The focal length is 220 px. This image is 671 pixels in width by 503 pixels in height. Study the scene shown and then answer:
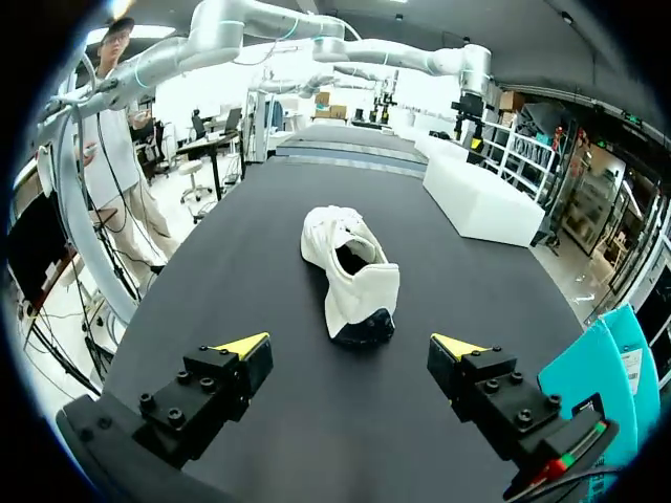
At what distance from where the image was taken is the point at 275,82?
1.306 m

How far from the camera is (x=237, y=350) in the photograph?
8.4 centimetres

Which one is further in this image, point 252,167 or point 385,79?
point 252,167

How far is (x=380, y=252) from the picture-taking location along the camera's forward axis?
286 mm

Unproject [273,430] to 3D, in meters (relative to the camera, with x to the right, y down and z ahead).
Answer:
(-0.084, 0.185, 0.171)

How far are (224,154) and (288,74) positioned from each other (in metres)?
3.246

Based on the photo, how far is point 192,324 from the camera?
0.819 ft

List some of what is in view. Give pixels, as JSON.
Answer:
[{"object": "shoe", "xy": [348, 271]}]

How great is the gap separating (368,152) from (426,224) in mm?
841

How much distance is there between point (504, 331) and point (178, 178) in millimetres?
4293

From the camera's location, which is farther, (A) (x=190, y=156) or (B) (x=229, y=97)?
(B) (x=229, y=97)

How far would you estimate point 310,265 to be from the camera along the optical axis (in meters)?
0.383

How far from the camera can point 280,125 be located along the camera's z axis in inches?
119.40

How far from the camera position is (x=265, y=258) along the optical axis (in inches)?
15.04

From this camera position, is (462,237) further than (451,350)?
Yes

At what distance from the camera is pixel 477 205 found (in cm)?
48.0

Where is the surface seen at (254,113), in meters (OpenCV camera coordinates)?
(-0.903, -1.345, 1.585)

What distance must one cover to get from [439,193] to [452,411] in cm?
64.1
